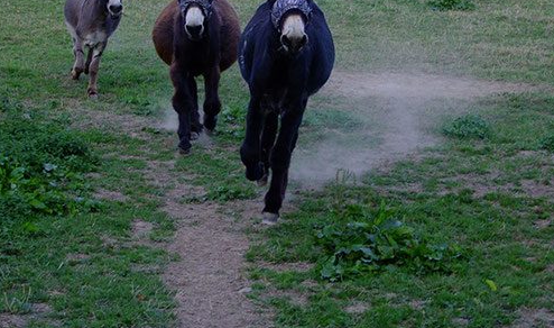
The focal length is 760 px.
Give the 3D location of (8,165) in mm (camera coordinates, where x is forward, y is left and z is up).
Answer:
(5921, 2122, -14)

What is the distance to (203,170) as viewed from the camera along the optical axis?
22.7ft

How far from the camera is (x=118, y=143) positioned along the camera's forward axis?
758cm

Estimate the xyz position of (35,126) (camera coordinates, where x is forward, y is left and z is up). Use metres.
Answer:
(7.09, 2.29, 0.35)

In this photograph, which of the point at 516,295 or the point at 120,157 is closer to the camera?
the point at 516,295

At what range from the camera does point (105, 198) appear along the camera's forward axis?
6.02m

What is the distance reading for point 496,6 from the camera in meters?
14.3

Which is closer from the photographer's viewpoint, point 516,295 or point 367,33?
point 516,295

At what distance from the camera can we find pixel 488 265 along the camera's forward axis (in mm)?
4906

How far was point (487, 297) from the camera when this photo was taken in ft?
14.5

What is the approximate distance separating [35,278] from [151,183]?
7.01 ft

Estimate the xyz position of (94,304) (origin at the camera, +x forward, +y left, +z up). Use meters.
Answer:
(4.20, 1.01, -0.78)

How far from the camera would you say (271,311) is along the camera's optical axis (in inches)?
170

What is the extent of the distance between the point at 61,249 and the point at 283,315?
1.61m

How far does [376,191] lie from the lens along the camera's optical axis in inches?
251

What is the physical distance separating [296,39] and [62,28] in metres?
8.70

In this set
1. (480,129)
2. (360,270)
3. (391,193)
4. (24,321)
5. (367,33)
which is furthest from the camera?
(367,33)

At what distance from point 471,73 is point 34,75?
5884mm

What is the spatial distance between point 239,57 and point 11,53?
5607mm

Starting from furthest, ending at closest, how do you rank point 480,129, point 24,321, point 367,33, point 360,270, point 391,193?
point 367,33 > point 480,129 > point 391,193 > point 360,270 > point 24,321

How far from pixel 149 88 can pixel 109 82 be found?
0.68 meters

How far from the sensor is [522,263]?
4.91 metres

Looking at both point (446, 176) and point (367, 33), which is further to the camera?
point (367, 33)
